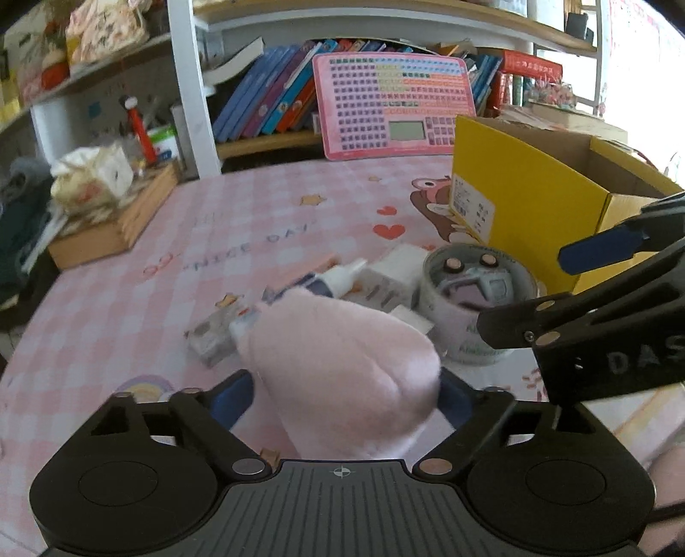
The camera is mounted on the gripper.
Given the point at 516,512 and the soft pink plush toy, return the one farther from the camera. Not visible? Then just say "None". The soft pink plush toy.
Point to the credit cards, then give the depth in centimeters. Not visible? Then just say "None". None
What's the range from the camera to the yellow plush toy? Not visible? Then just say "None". None
